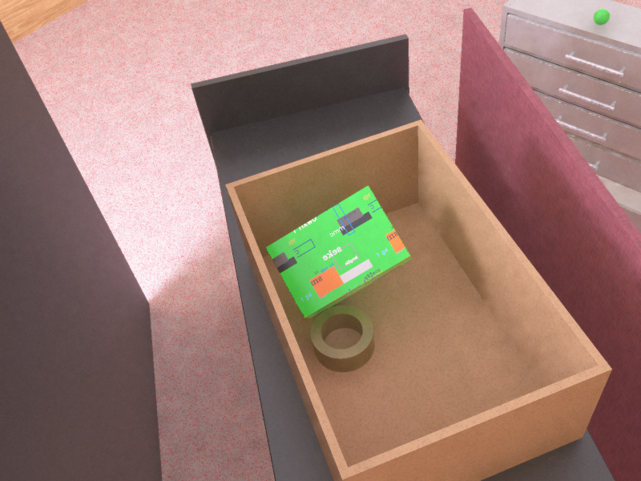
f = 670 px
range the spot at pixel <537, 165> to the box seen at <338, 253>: 1.7 ft.
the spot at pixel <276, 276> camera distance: 4.5 ft.
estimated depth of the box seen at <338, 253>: 3.9 ft.
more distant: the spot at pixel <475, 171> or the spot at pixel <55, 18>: The spot at pixel <55, 18>.
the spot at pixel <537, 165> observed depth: 4.7 ft.
